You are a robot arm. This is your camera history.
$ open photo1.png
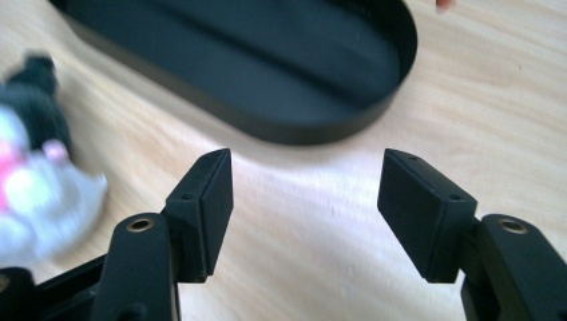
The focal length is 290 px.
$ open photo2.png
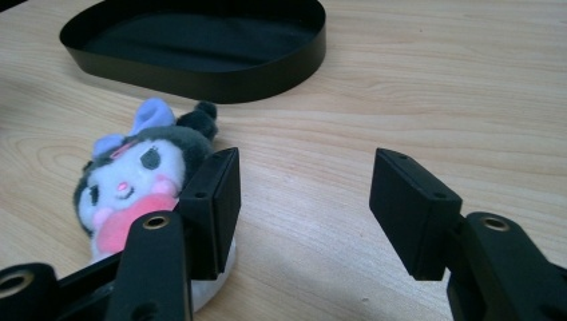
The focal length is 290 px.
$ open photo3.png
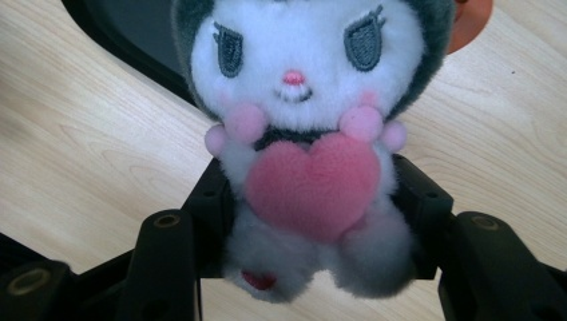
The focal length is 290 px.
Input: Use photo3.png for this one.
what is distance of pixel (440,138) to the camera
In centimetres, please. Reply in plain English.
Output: The depth is 25.4 centimetres.
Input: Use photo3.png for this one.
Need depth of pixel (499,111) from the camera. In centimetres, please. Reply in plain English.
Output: The depth is 24.6 centimetres.
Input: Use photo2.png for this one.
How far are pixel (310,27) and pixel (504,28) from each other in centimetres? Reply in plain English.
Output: Approximately 17.7 centimetres.
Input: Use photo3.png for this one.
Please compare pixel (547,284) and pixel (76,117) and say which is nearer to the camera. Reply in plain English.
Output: Pixel (547,284).
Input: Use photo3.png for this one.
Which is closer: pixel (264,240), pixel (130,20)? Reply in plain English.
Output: Pretty sure it's pixel (264,240).
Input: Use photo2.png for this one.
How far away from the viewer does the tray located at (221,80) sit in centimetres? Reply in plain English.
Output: Maybe 21.9 centimetres.
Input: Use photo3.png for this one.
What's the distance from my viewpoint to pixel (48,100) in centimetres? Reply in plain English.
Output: Roughly 27.0 centimetres.
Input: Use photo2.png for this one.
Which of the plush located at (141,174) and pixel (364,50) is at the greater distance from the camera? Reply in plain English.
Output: Pixel (364,50) lies farther out.
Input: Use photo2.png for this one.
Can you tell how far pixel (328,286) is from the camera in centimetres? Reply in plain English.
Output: About 13.6 centimetres from the camera.
